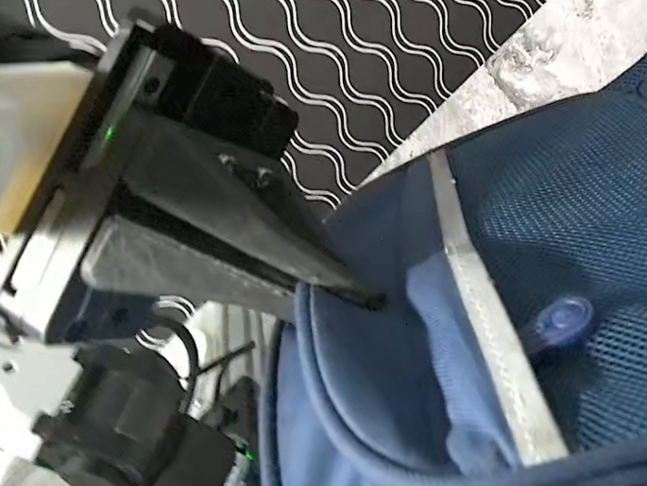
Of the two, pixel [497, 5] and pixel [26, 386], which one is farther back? pixel [497, 5]
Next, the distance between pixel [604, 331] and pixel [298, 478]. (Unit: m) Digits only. 0.11
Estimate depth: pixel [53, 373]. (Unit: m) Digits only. 0.52
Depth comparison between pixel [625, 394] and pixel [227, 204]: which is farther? pixel [227, 204]
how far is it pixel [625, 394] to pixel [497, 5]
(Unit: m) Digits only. 0.70
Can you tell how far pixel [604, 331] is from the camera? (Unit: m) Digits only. 0.17
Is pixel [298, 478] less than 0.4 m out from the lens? Yes
